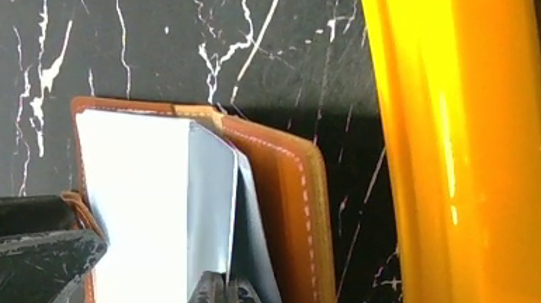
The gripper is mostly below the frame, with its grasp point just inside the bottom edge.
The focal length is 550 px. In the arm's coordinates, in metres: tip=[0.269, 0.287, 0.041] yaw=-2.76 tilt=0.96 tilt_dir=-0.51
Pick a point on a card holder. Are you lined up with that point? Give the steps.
Card holder: at (287, 163)
Spot straight below the gripper: (291, 268)
Error right in the image ≈ 0.010 m
Error up in the image ≈ 0.034 m
Image right, in the arm's axes = (cos(yaw), sin(yaw)) = (cos(-2.76), sin(-2.76)) = (-0.928, -0.372)
Image up, in the arm's axes = (-sin(yaw), cos(yaw)) = (0.372, -0.928)
Move = error right × image right + error up × image up = 0.010 × (-0.928, -0.372) + 0.034 × (0.372, -0.928) = (0.003, -0.035) m
Goal = tip + move = (0.269, 0.287) + (0.003, -0.035) = (0.272, 0.252) m
Distance to move = √(0.003² + (-0.035)²) = 0.035 m
Lined up (within 0.02 m)? 0.035 ≥ 0.02, so no
